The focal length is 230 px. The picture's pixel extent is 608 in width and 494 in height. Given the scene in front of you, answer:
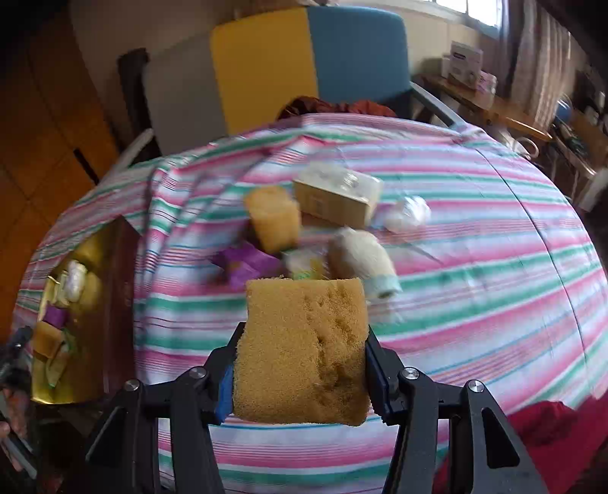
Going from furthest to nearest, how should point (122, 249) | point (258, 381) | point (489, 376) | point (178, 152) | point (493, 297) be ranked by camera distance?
point (178, 152) > point (122, 249) > point (493, 297) > point (489, 376) > point (258, 381)

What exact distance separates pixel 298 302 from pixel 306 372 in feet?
0.101

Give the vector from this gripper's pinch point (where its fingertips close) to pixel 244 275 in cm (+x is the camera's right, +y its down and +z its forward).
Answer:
(-6.5, -2.6, 12.2)

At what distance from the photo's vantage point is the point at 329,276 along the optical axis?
0.239 meters

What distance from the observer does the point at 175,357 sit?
0.220m

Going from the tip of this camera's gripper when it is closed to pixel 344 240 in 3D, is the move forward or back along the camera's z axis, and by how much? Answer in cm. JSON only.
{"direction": "forward", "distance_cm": 10.4}

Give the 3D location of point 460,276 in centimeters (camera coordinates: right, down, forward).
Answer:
(19.3, 1.2, 23.9)

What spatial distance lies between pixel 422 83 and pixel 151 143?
4.617 ft

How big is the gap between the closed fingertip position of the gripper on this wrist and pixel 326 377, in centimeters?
4.4

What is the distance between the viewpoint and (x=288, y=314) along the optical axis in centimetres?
10.0

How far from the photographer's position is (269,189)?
0.963 feet

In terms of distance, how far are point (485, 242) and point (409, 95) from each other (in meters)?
0.808

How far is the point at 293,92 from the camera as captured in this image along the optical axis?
28.59 inches

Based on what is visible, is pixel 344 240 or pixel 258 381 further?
pixel 344 240

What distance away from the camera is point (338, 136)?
1.325 ft

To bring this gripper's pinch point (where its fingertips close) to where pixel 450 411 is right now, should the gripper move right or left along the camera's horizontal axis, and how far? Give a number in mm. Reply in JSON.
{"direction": "right", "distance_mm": 51}

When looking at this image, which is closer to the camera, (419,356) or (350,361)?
(350,361)

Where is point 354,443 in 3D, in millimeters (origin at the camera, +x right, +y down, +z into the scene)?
(46, 159, 163)

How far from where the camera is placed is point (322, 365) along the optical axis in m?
0.089

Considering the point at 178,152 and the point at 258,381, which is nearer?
the point at 258,381

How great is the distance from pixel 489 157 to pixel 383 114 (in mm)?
381

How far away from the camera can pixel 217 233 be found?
31.4cm

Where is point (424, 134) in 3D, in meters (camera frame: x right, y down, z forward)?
(0.289, -0.313, 0.436)

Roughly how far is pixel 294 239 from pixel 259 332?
20.3cm

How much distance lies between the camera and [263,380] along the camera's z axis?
0.083 m

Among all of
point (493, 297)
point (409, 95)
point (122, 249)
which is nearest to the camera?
point (493, 297)

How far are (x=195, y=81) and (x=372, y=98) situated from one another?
73.1cm
